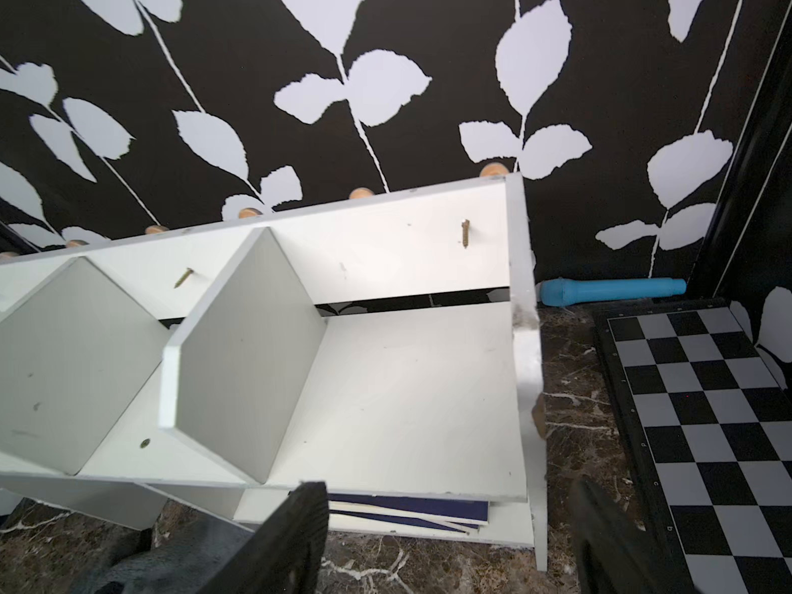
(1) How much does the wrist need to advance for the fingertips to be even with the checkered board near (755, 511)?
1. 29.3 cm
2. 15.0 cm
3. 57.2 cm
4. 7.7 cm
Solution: 2
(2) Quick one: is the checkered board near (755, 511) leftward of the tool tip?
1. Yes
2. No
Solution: 2
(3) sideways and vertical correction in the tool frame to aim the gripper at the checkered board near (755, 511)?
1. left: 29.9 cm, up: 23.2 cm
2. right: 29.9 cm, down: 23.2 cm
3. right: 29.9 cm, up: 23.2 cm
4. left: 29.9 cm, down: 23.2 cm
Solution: 2
